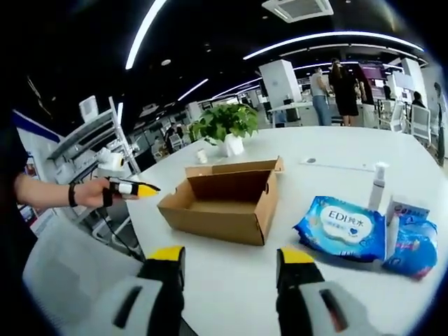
Prompt: Camera distance of the soft blue wipes pack located at column 342, row 228? Round it.
Response: About 19 cm.

Prompt: Checking: how far is pixel column 233, row 216 from my camera right now? Round it.
Response: About 25 cm.

Prompt: How far back from the lens is pixel column 352, row 218? Round it.
Response: About 19 cm.

Prompt: What's the depth of pixel column 183, row 123 in this frame? Round it.
Response: About 535 cm.

